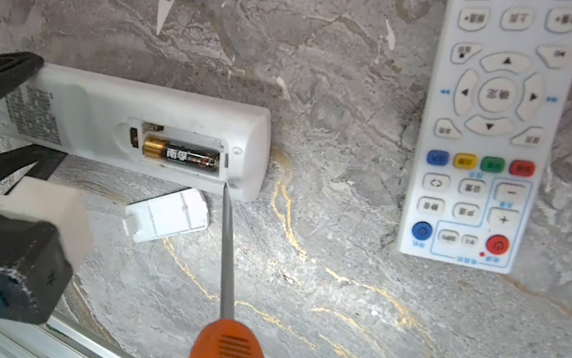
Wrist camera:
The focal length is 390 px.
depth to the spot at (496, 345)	21.1cm.
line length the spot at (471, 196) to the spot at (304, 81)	9.5cm.
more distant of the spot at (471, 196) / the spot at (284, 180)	The spot at (284, 180).
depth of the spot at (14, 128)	23.1cm.
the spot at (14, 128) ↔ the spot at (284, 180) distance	17.6cm.
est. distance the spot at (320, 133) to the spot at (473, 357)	13.6cm.
